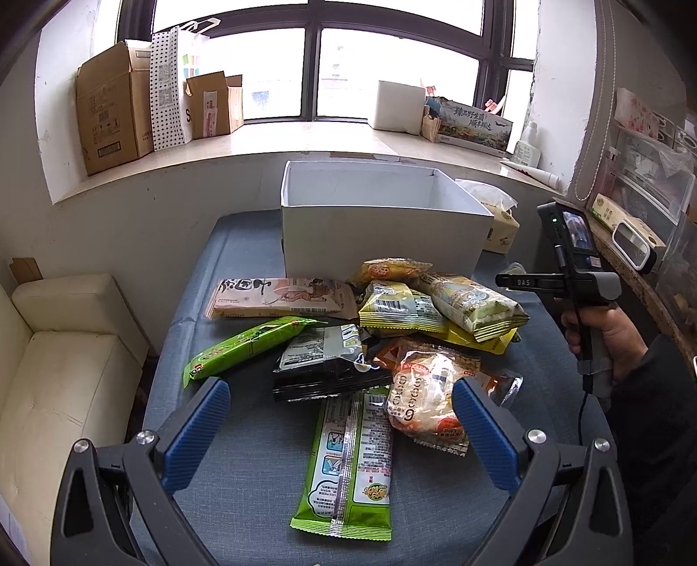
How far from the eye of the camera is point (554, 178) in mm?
588

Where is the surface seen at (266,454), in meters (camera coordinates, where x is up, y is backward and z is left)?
(-0.151, -0.196, 0.072)

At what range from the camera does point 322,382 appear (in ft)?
0.69

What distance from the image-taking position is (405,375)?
22.9 cm

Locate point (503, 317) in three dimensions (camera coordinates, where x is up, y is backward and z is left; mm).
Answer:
(-29, -216, -141)

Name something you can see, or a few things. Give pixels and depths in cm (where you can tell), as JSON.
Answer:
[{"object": "long green packet", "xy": [352, 457], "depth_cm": 18.8}, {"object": "box", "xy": [378, 234], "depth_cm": 33.1}, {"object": "cream sofa", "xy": [61, 374]}]

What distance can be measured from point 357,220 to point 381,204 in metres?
0.23

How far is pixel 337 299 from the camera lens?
0.33 meters

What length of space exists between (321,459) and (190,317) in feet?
0.79

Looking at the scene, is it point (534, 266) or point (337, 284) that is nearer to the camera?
point (337, 284)

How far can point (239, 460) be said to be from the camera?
187mm

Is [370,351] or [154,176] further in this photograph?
[154,176]

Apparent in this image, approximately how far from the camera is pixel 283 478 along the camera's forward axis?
0.594ft

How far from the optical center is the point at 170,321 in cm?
69.7

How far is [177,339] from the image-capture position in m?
0.28

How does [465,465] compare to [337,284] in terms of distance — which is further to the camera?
[337,284]

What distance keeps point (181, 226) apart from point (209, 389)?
1.845 feet

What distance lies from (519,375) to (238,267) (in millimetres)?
424
